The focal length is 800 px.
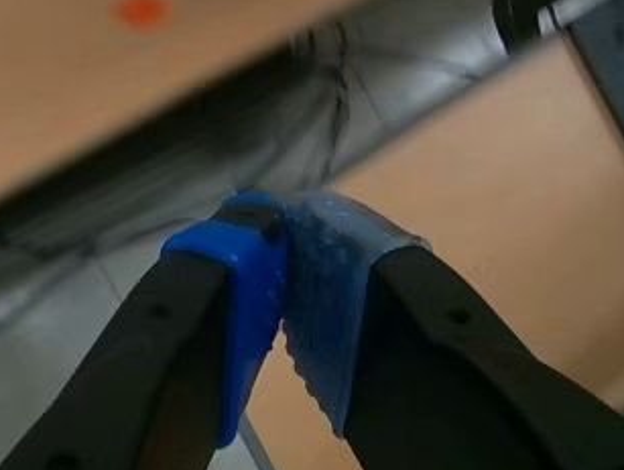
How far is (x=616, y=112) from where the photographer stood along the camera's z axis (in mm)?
420

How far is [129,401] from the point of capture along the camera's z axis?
0.256 ft

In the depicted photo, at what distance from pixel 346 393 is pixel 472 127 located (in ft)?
1.070

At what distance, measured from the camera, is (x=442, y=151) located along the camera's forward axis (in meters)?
0.422

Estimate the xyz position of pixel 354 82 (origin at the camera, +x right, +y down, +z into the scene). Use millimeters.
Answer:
(62, -230, 1214)

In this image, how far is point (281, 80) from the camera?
1.981ft

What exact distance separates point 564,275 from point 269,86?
0.270 metres

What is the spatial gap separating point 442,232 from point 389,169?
4.2 centimetres

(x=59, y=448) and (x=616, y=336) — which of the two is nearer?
(x=59, y=448)

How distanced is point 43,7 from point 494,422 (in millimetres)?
400

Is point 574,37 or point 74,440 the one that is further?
point 574,37

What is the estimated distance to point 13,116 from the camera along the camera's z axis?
42.2 centimetres

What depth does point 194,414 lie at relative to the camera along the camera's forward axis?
9.6 cm

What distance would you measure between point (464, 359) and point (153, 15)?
0.374 m

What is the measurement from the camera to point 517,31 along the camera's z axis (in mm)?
543

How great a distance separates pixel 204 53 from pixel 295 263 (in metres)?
0.318

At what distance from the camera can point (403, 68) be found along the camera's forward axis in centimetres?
121.4

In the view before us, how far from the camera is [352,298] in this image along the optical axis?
4.35 inches

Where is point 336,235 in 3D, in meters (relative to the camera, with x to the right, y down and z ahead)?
(0.003, 0.000, 0.116)

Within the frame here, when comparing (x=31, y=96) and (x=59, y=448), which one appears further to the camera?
(x=31, y=96)

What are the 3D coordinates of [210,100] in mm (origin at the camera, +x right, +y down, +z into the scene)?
(-77, -101, 594)
